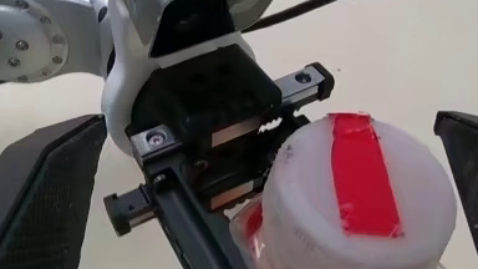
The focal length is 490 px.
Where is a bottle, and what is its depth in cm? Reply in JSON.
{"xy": [344, 238], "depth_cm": 9.3}
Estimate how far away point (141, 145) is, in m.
0.16
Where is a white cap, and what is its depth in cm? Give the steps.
Position in the image: (355, 267)
Endpoints: (268, 179), (440, 255)
Apparent span = sqrt((440 - 268)^2 + (255 - 179)^2) = 188 px
Actual span: about 3.6 cm
Distance = focal length * actual span / apparent span = 490 * 3.6 / 188 = 9.4 cm
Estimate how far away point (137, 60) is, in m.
0.17
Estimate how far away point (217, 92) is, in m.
0.17
